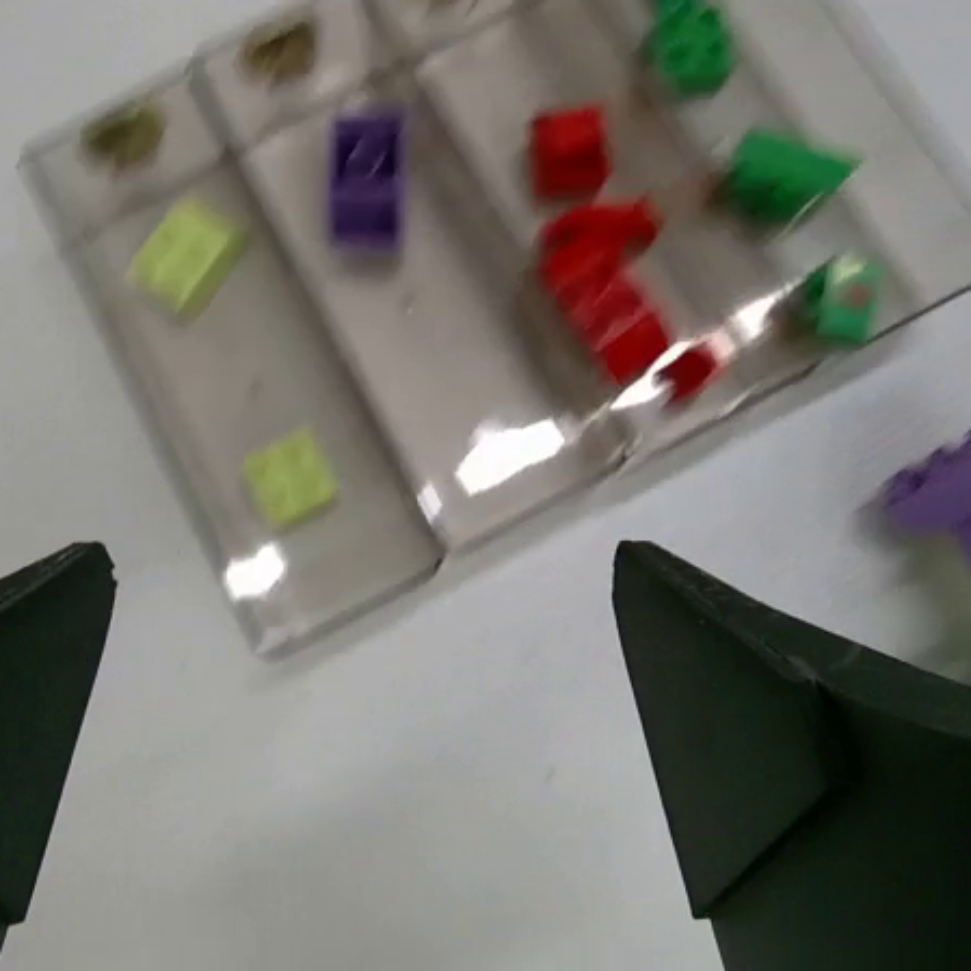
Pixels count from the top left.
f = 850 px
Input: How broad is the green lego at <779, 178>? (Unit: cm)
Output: 4.0
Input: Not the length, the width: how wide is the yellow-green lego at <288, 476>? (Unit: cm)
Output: 3.6
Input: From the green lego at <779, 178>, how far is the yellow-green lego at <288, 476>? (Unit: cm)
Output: 23.9
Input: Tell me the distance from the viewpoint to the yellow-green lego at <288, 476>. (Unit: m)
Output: 0.357
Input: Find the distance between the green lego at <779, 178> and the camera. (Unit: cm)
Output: 34.8
